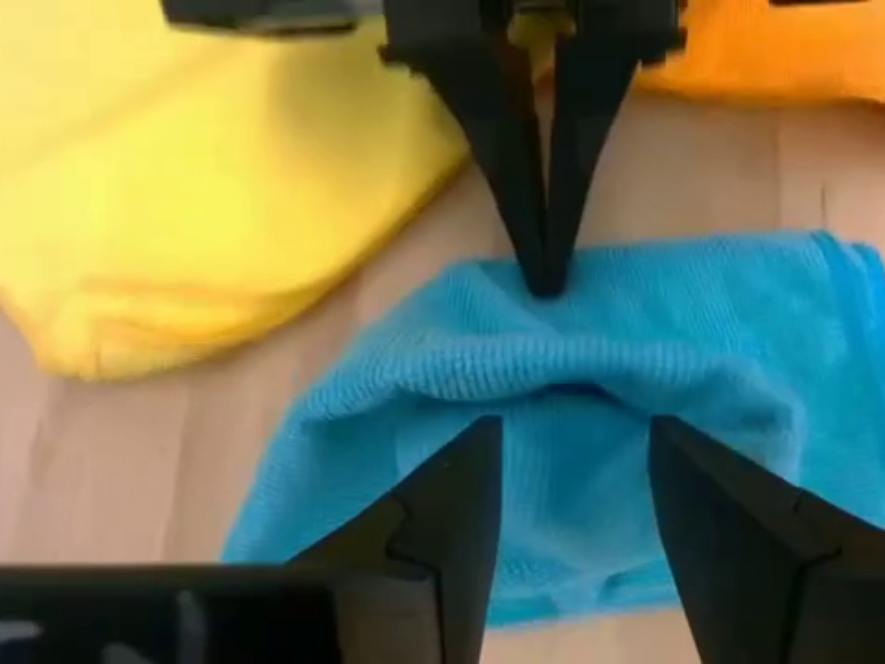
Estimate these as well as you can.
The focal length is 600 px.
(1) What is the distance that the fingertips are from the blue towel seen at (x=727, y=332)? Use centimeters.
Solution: 8.6 centimeters
